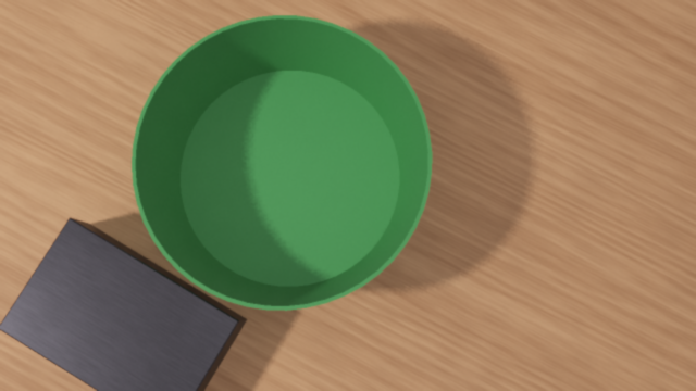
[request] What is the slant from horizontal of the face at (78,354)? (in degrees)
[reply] 0 deg.
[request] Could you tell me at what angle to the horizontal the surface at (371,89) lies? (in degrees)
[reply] 78 deg.
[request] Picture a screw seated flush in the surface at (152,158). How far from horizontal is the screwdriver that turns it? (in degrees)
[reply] 11 deg.
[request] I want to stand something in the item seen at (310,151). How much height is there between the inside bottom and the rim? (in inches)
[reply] 2.3 inches.
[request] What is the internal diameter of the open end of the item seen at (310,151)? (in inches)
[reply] 6.2 inches.
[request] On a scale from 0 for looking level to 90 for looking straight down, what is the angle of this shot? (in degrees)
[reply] 82 deg.
